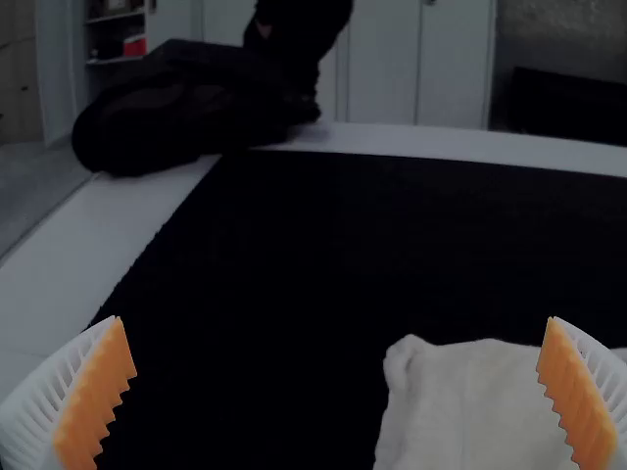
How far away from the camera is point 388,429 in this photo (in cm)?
34.3

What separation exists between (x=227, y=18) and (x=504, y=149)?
294.9 cm

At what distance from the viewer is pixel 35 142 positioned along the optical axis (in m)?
4.137

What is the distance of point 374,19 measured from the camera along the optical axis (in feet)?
10.747

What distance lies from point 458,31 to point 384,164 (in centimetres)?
284.9

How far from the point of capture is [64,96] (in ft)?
11.686

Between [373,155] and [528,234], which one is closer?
[528,234]

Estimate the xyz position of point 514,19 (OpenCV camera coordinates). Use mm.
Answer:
(1343, -1754, 3658)

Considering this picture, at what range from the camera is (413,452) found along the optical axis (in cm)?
31.5

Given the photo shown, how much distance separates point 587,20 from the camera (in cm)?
357.3

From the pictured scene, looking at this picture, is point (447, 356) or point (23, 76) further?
point (23, 76)

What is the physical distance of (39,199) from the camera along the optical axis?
3.135m

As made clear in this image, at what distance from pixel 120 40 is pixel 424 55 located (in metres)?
2.335

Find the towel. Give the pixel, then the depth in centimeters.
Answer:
(460, 401), 36.0 centimeters

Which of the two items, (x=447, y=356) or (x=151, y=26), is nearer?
(x=447, y=356)

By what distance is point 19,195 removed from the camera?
3.183m

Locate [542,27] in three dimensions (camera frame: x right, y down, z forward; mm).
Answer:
(1580, -1712, 3666)

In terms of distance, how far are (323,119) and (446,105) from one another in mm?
851
